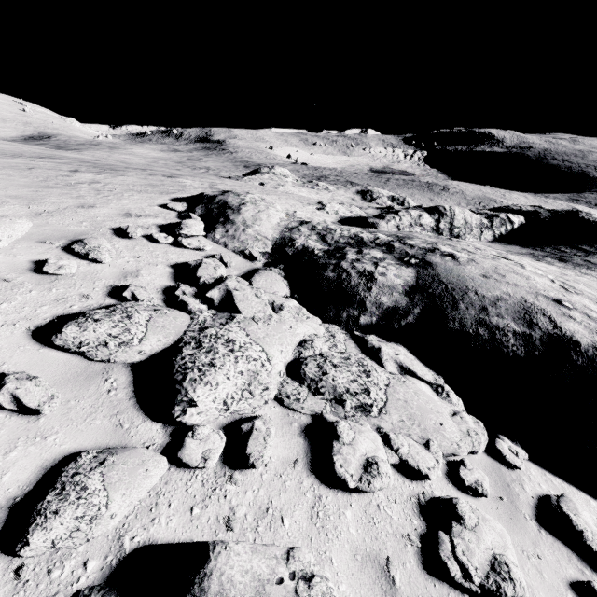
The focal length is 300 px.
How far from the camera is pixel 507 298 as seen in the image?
22.4 feet

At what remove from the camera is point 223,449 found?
11.7ft

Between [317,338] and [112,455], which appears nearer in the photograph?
[112,455]

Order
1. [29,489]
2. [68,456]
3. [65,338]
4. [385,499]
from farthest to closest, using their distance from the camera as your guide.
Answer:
[65,338] → [385,499] → [68,456] → [29,489]

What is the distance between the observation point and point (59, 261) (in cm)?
547

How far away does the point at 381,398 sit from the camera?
4.80 metres

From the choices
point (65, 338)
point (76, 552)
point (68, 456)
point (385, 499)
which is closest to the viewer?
point (76, 552)

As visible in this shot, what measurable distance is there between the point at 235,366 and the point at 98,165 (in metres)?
17.7

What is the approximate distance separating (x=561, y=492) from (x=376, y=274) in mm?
5213

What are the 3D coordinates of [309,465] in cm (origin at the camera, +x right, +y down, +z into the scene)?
(14, 211, 378)

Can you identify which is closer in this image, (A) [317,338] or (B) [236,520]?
(B) [236,520]

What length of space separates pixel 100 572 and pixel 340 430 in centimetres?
279

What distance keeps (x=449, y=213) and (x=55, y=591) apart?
70.8ft

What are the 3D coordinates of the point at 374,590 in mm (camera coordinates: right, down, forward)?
(732, 2817, 2875)

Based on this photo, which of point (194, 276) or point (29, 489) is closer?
point (29, 489)

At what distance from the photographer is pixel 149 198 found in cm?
1112

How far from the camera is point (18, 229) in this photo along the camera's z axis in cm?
593

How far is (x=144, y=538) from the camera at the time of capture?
2.63m

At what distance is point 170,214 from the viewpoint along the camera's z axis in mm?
10047

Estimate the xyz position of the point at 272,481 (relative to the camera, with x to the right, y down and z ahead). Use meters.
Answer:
(-0.30, 2.11, 3.44)

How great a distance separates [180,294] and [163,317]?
3.54 ft

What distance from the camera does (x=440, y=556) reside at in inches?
129

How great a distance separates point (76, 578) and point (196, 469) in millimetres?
1176
